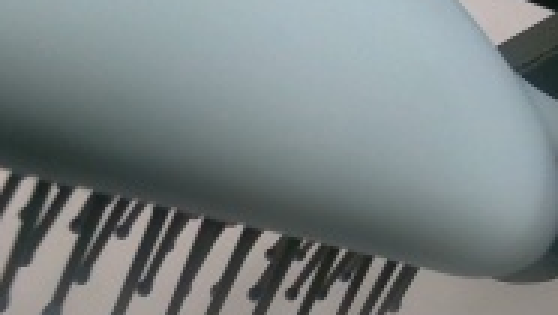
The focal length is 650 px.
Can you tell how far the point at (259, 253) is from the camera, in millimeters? 241 mm
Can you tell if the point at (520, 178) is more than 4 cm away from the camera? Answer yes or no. yes
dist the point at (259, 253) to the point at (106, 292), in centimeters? 5.8 cm
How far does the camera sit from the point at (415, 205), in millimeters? 81 mm
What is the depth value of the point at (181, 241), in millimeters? 236 mm
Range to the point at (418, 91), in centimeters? 7.9 cm
